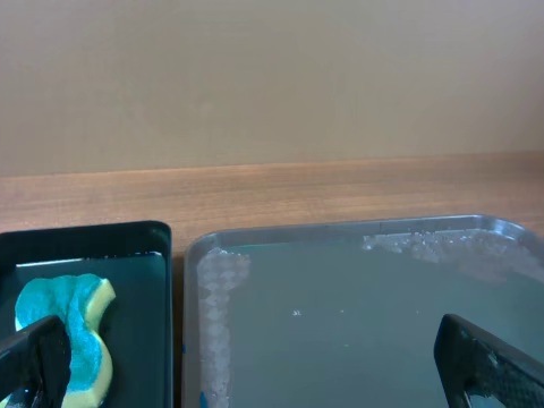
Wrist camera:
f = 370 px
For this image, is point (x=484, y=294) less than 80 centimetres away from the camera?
Yes.

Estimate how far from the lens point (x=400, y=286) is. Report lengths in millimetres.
About 374 millimetres.

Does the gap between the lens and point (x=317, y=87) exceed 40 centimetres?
Yes.

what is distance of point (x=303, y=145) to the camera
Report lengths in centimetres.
Around 63.4 centimetres.

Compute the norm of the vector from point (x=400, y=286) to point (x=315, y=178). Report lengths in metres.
Around 0.256 metres, point to point.

